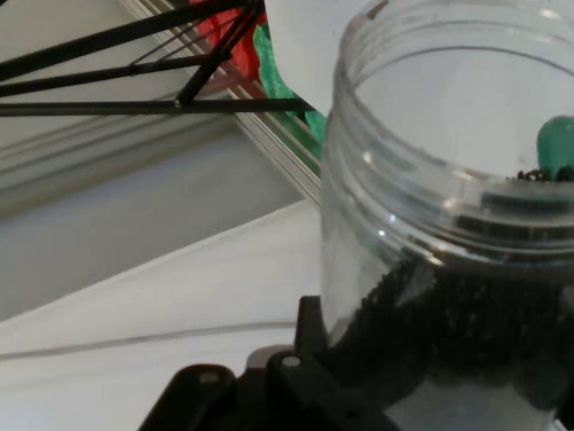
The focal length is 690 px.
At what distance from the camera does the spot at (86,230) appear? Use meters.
1.008m
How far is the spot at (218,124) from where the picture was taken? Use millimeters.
1176mm
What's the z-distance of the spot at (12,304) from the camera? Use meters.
0.907m
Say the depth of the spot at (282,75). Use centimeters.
82.3cm
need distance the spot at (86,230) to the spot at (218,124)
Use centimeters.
29.9cm
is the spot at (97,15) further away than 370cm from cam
No
